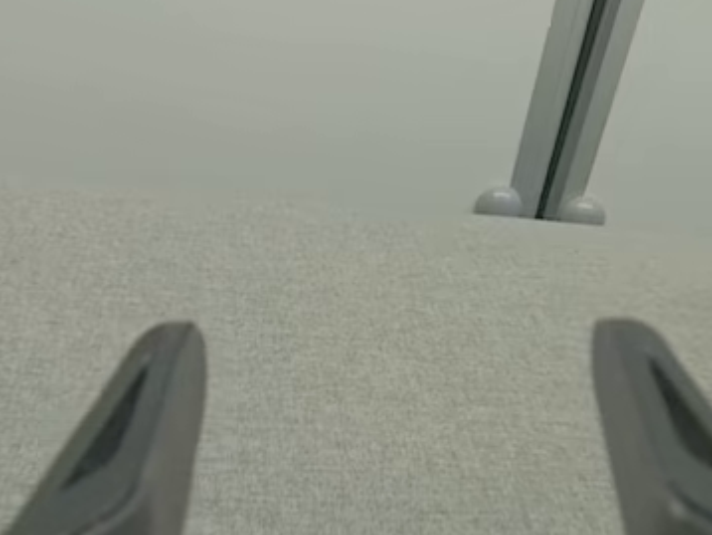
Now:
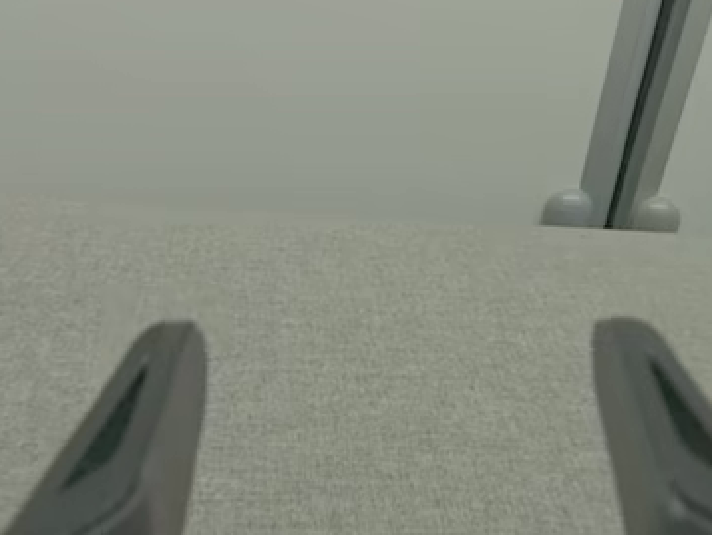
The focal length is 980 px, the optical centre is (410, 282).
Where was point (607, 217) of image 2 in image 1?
[537, 212]
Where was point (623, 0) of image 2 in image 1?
[554, 7]
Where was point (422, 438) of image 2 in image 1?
[329, 390]
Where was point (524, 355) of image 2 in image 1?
[430, 322]
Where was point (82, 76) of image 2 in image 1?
[28, 60]
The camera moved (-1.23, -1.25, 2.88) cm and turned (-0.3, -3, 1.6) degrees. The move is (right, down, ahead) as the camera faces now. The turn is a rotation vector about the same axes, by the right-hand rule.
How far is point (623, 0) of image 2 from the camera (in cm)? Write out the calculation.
In image 1: (554, 7)
Lens distortion: small
Corrected for the turn = (554, 7) rotated by (0.3, 3, -1.6) degrees = (599, -6)
Shift in x = 599 - 623 = -24 px
Pixels from centre = 599 - 410 = 189 px
Depth = (focal length · move right - pixels from centre · move ahead) / shift = (980 · (-1.23) - 189 · 2.88) / (-24) = (-1205.4 - 544.32) / (-24) = -1749.72 / (-24) = 72.9 cm
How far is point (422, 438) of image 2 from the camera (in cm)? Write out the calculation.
In image 1: (329, 390)
Lens distortion: small
Corrected for the turn = (329, 390) rotated by (0.3, 3, -1.6) degrees = (383, 386)
Shift in y = 386 - 438 = -52 px
Pixels from centre = 386 - 282 = 104 px
Depth = (focal length · move down - pixels from centre · move ahead) / shift = (980 · (-1.25) - 104 · 2.88) / (-52) = (-1225 - 299.52) / (-52) = -1524.52 / (-52) = 29.3 cm
